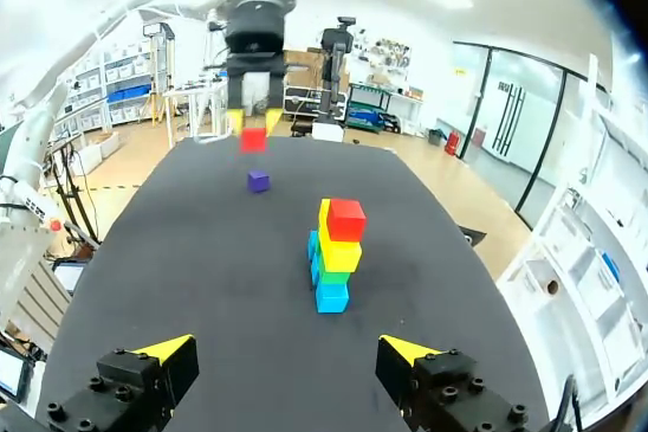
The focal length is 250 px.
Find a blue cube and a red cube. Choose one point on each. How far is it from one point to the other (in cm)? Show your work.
Blue cube: at (331, 296), depth ≈ 26.9 cm
Red cube: at (348, 219), depth ≈ 22.5 cm
Gap across the image ≈ 7.9 cm
Depth gap = 26.9 − 22.5 = 4.4 cm
Distance = √(gap across the image² + depth gap²) = √(7.9² + 4.4²) = 9.0 cm
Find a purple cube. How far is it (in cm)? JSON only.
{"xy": [258, 180], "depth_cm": 44.4}
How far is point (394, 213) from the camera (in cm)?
46.0
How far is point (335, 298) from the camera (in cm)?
26.9
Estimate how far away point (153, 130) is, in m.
2.908
